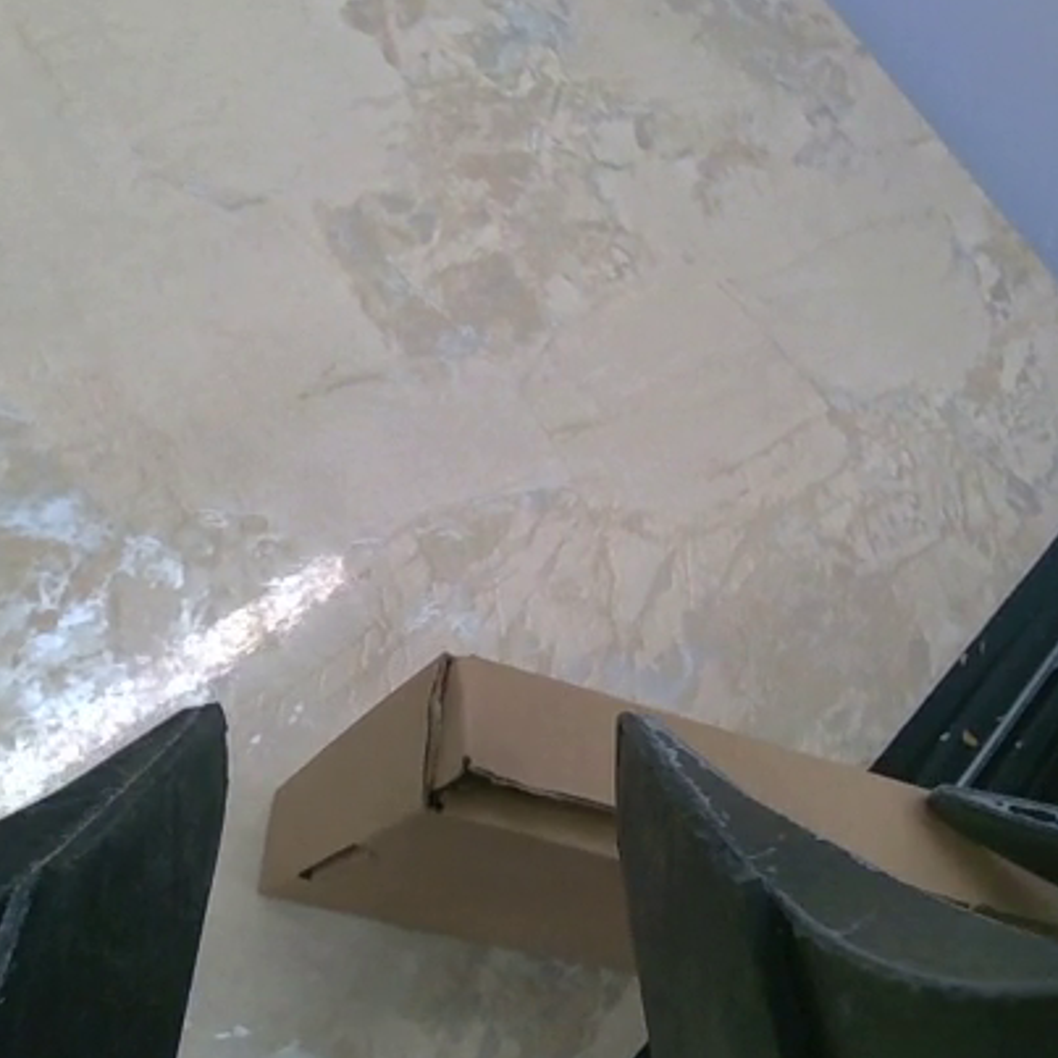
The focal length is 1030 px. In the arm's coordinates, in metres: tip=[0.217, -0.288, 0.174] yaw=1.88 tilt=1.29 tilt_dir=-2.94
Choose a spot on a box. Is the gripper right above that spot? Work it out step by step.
Box: at (452, 817)
Where the gripper would land: (226, 876)
Error right in the picture: about 0.021 m
Error up in the picture: about -0.004 m
Picture right, in the arm's axes = (cos(yaw), sin(yaw)) = (cos(1.88), sin(1.88)) = (-0.304, 0.953)
Picture up, in the arm's axes = (-sin(yaw), cos(yaw)) = (-0.953, -0.304)
Move = error right * picture right + error up * picture up = 0.021 * (-0.304, 0.953) + (-0.004) * (-0.953, -0.304) = (-0.003, 0.021) m
New position = tip + move = (0.217, -0.288) + (-0.003, 0.021) = (0.214, -0.267) m
Length of the move = sqrt((-0.003)^2 + 0.021^2) = 0.021 m
Lined up (within 0.02 m)? 0.021 >= 0.02, so no
